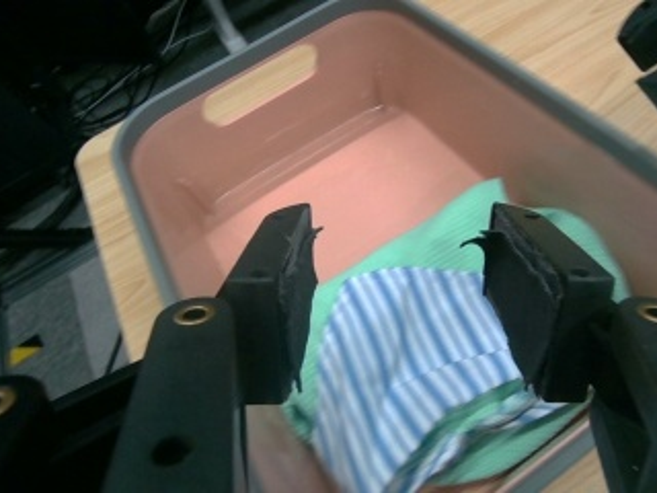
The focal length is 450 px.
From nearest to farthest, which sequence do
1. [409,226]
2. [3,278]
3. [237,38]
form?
[409,226] → [3,278] → [237,38]

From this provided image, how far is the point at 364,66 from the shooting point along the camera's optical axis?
31.4 cm

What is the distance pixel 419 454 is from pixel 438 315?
67mm

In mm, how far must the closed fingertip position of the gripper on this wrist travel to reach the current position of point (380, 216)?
182

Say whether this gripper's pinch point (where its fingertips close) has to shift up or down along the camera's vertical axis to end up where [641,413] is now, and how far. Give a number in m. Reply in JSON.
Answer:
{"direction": "down", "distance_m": 0.020}

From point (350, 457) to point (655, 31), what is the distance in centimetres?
19.7

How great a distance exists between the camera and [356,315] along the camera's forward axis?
221mm

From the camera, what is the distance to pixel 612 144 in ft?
0.57

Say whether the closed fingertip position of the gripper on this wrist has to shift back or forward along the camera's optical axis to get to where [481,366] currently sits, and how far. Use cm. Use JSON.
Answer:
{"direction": "forward", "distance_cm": 8.3}

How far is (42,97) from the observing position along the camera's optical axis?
152.4 centimetres

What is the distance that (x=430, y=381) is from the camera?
0.647ft

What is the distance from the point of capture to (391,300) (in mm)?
223

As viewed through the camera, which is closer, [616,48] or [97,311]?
[616,48]

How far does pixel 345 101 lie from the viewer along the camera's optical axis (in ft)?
1.07

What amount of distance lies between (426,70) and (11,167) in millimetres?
1430

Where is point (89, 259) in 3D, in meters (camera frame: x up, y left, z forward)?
(-0.039, 0.681, 1.344)

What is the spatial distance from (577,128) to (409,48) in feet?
0.44

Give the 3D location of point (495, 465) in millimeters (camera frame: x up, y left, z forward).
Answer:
(-98, -75, 193)

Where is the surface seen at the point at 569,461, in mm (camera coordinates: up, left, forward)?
(-63, -71, 123)

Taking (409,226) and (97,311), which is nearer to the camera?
(409,226)

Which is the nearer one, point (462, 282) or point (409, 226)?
point (462, 282)

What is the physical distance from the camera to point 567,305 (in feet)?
0.24

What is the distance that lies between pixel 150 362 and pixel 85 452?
0.01 metres

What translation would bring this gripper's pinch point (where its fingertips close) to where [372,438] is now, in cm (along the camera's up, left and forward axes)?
(-8.1, 0.1, 8.1)

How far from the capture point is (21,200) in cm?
143.4

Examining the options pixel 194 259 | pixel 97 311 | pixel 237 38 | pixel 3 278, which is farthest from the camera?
pixel 237 38

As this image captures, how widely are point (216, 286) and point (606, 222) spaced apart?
0.21 m
